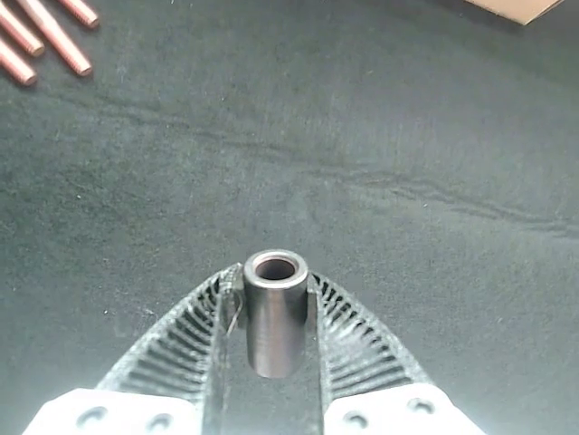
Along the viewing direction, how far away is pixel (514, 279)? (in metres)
It's roughly 0.325 metres from the lens.
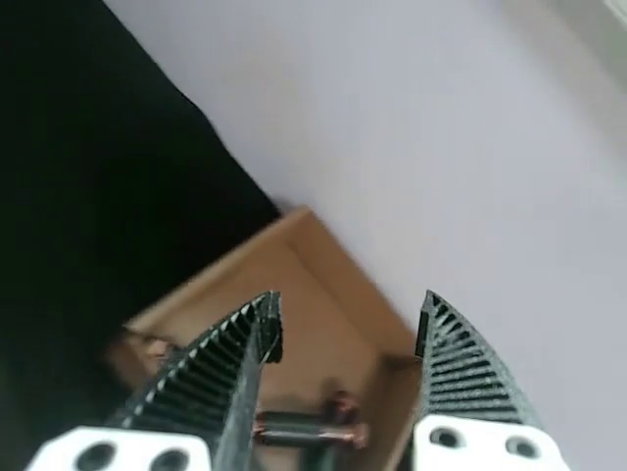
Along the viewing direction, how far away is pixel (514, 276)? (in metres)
It's roughly 0.296 metres from the lens.
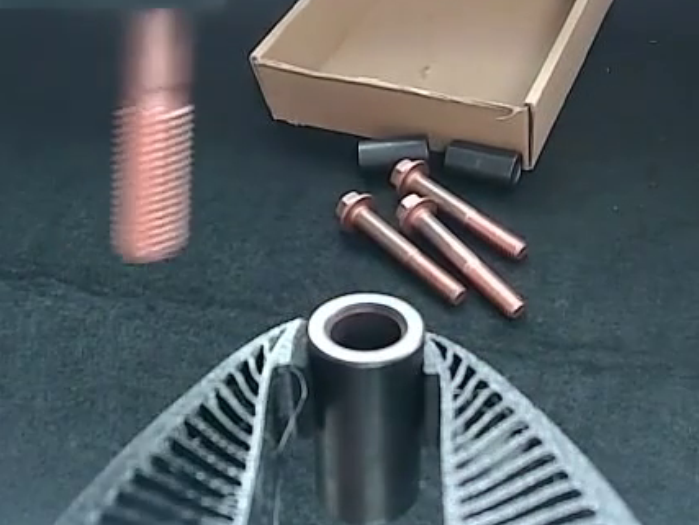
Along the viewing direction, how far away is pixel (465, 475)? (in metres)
It's roughly 0.099 metres from the lens.
